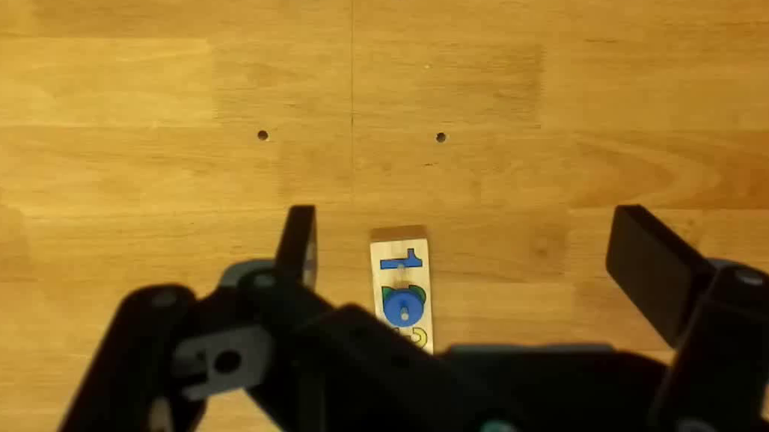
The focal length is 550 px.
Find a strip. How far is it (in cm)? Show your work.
Location: (417, 281)
Opposite edges: (372, 291), (431, 288)
Apparent size = sqrt((431 - 372)**2 + (291 - 288)**2) = 59 px
Physical size ~ 5.5 cm
Depth = focal length * physical size / apparent size = 550 * 5.5 / 59 = 51.3 cm
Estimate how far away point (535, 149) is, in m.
0.496
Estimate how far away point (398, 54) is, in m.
0.476
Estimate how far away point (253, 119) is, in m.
0.492
